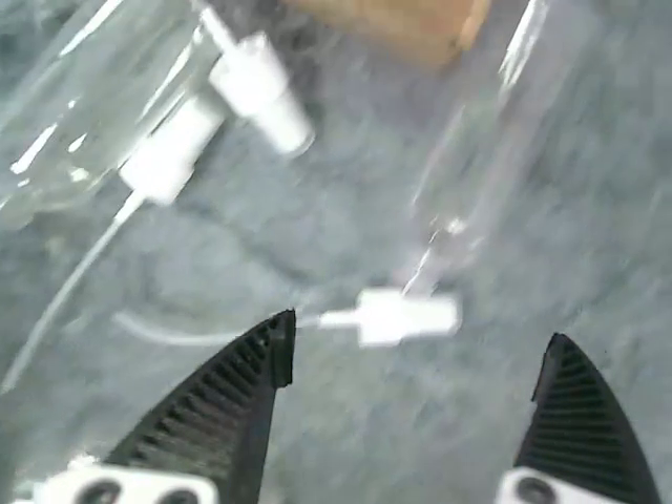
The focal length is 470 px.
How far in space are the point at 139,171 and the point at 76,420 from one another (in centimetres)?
12.6

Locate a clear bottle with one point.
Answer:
[483,147]

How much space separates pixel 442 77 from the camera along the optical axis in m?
0.197

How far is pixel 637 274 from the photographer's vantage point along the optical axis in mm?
212

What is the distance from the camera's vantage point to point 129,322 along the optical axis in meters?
0.217

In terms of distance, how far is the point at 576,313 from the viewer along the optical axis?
21.5cm

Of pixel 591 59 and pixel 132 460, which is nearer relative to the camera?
pixel 132 460

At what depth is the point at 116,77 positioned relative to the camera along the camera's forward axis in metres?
0.197

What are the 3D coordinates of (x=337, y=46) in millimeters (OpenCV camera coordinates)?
(-4, -85, 194)

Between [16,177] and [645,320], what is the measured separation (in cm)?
28.5

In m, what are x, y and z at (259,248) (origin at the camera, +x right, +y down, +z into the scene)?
(-0.038, -0.002, 0.210)

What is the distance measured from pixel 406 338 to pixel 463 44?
126 millimetres

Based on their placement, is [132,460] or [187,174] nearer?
[132,460]

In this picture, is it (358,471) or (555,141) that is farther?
(358,471)

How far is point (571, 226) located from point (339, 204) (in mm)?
102

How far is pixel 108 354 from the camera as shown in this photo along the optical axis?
0.219 meters

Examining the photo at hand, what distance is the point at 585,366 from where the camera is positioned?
0.109m

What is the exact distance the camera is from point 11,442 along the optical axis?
0.747ft
